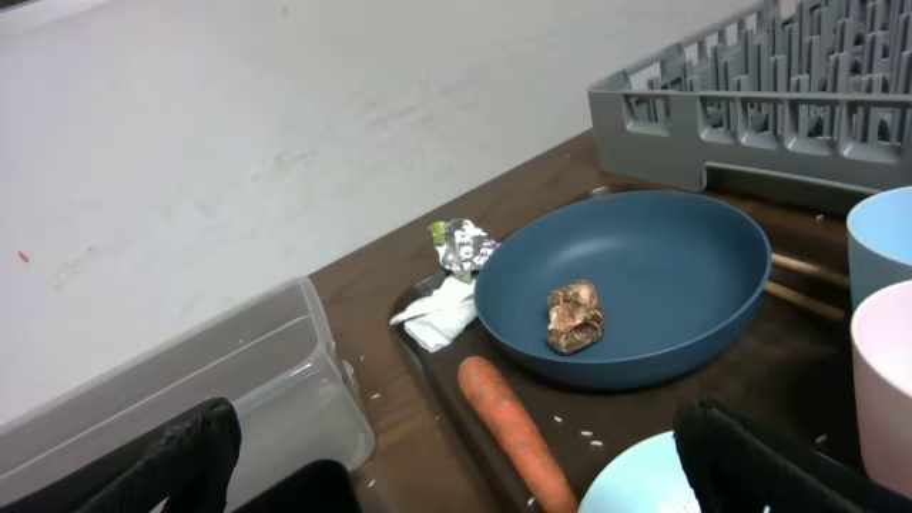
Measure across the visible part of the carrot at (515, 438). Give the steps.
True size ≈ 2.4 cm
Endpoints: (501, 448), (535, 425)
Apparent size = √((535 - 501)² + (448 - 425)²) = 41 px
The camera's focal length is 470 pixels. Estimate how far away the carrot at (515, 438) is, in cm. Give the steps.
Distance from the camera = focal length · true size / apparent size = 470 · 2.4 / 41 = 27.5 cm
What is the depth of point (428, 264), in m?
0.53
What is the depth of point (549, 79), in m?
0.67
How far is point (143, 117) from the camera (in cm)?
48.6
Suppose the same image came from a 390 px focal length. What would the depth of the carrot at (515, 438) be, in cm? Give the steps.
Distance from the camera = focal length · true size / apparent size = 390 · 2.4 / 41 = 22.8 cm
